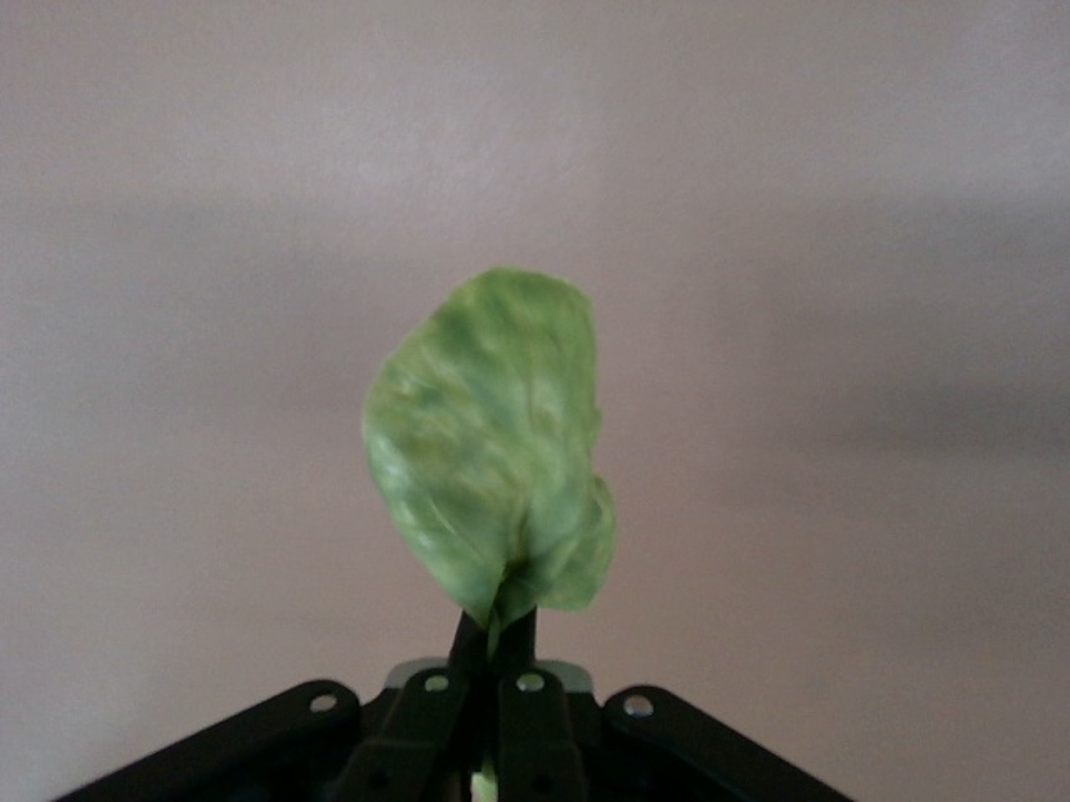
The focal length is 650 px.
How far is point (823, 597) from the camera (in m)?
0.427
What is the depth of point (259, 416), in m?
0.466
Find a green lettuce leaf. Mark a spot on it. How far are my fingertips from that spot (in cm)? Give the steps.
Where the fingertips would meet: at (499, 653), depth ≈ 16.4 cm
Green lettuce leaf: at (480, 421), depth ≈ 12.4 cm
Forward = object depth − fingertip depth = 12.4 − 16.4 = -4.0 cm
Right of the fingertips ≈ -0.1 cm
Down from the fingertips ≈ -6.0 cm
Straight-line distance = √(forward² + right² + down²) = √((-4.0)² + (-0.1)² + (-6.0)²) = 7.2 cm
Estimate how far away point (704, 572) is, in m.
0.438
